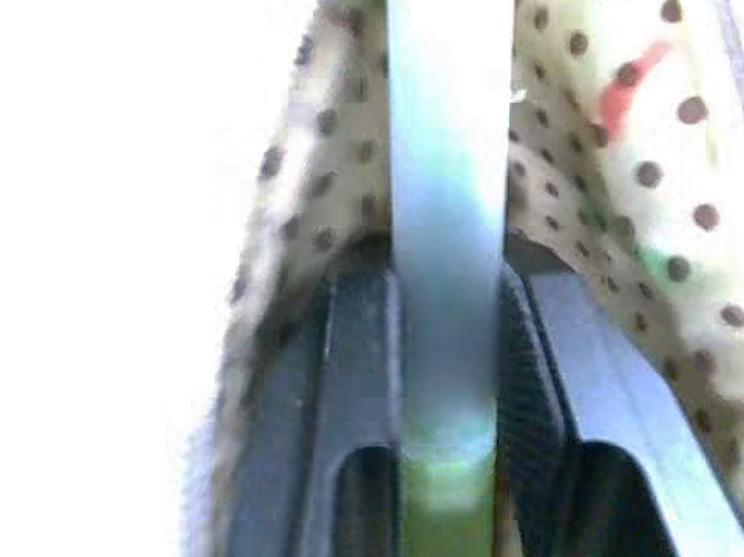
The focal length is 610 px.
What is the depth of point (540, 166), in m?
0.10
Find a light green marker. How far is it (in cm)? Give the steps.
Position in the image: (448, 140)
Endpoints: (391, 213), (505, 213)
Apparent size = 505 - 391 = 114 px
Actual size: about 1.5 cm
Distance = focal length * actual size / apparent size = 610 * 1.5 / 114 = 8.0 cm
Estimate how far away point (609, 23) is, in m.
0.08
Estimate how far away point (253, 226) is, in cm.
7.7
